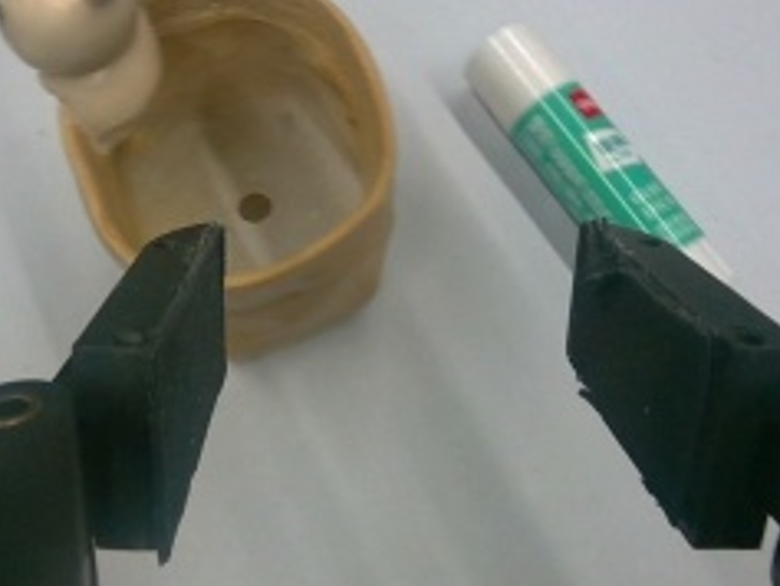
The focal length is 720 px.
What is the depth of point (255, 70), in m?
0.184
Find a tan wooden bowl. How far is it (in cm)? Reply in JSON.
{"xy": [261, 149], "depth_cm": 22.2}
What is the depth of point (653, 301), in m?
0.080
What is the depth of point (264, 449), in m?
0.195
